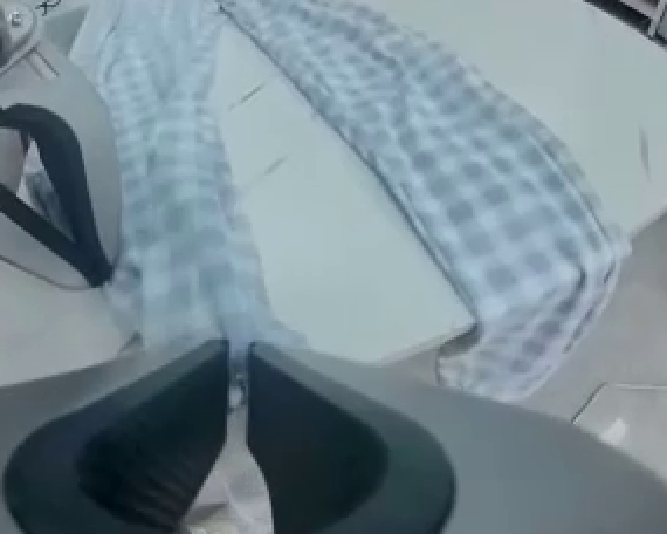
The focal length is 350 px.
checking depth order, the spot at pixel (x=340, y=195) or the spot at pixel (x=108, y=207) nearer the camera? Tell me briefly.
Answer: Should be the spot at pixel (x=108, y=207).
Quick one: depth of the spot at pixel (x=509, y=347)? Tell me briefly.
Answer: Estimated at 9.2in.
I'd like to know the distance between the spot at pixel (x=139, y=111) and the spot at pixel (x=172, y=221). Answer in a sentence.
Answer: The distance is about 5.1in.
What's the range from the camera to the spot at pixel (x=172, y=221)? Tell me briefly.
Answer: Roughly 6.8in from the viewpoint.
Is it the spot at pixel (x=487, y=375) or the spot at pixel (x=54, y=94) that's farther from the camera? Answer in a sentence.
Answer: That would be the spot at pixel (x=487, y=375).
